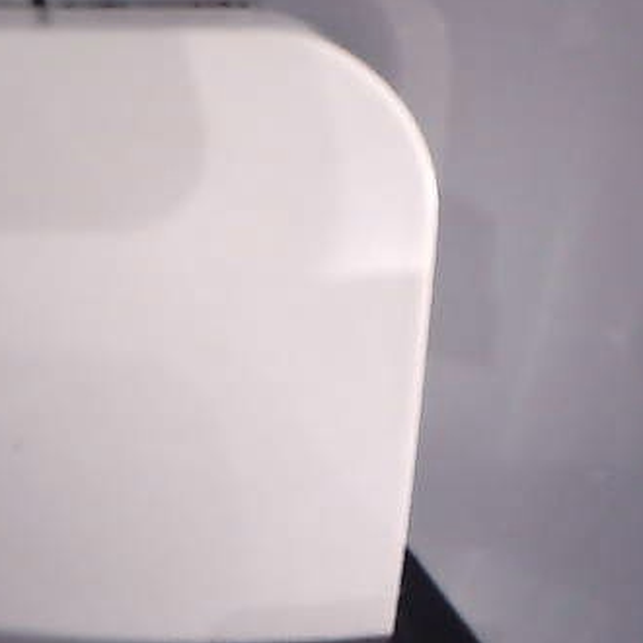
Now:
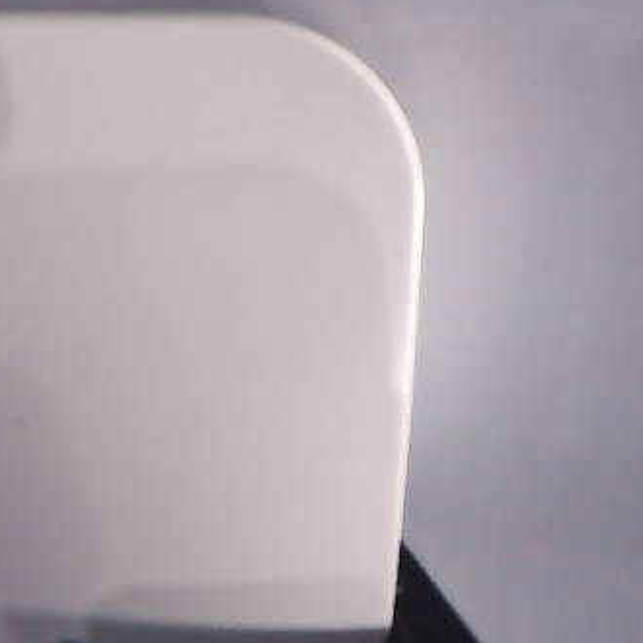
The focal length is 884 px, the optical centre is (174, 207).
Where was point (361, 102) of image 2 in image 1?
moved
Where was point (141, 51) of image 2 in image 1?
moved
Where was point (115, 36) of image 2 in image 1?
moved
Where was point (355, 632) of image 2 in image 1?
moved
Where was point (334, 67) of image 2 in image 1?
moved
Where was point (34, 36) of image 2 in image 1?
moved
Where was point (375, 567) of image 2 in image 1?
moved
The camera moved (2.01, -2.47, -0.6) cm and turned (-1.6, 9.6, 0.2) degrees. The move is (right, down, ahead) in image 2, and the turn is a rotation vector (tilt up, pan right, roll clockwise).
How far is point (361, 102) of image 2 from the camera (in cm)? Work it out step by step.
Match in image 1: it moved, so can't triangulate
Estimated depth ≈ 7.4 cm
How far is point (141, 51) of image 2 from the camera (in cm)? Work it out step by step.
Match in image 1: it moved, so can't triangulate
Estimated depth ≈ 7.2 cm
